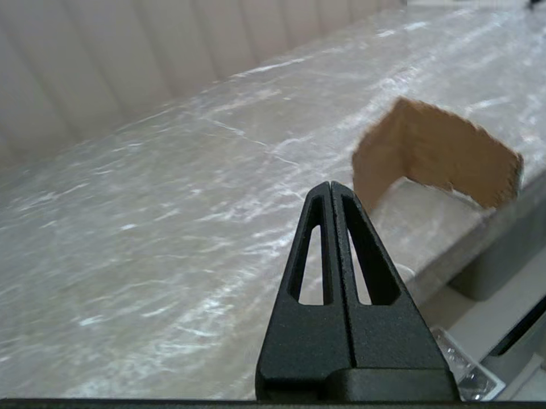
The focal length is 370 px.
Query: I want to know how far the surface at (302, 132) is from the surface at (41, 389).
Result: About 32.3 centimeters.
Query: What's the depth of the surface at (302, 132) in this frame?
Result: Around 41.9 centimeters.
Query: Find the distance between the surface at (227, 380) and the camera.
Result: 19.8 centimeters from the camera.
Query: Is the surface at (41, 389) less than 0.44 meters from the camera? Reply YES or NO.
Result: YES
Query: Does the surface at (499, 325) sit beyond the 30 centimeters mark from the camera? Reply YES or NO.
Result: YES
